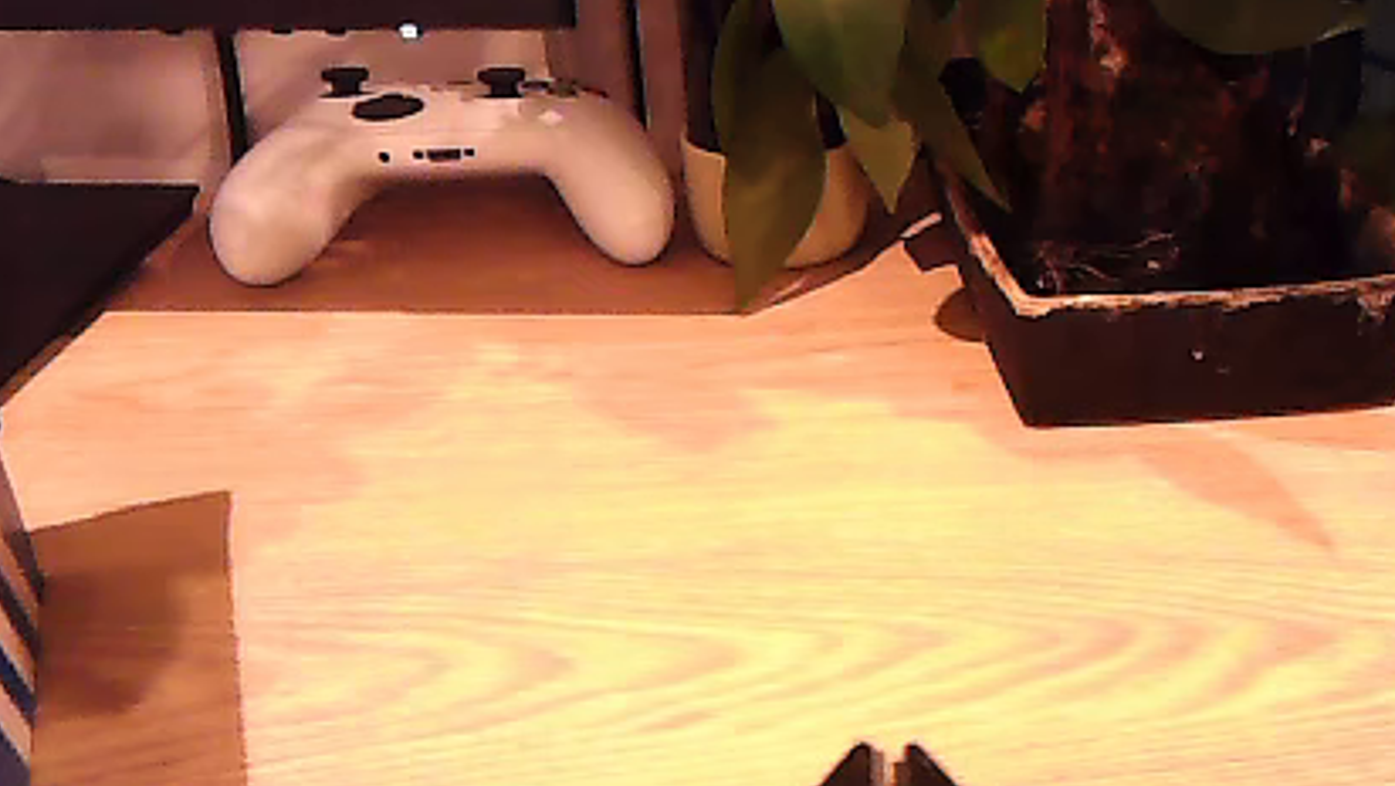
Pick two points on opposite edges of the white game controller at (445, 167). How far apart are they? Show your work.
Physical size ≈ 14.7 cm
Edges: (225, 180), (654, 156)
Apparent size = √((654 - 225)² + (180 - 156)²) = 430 px
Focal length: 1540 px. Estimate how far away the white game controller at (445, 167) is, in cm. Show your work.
Depth = focal length · physical size / apparent size = 1540 · 14.7 / 430 = 52.6 cm
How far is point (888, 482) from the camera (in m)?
0.426
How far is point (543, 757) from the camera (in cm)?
33.4
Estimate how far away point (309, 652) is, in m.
0.366
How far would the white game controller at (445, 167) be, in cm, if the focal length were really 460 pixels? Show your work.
Depth = focal length · physical size / apparent size = 460 · 14.7 / 430 = 15.7 cm
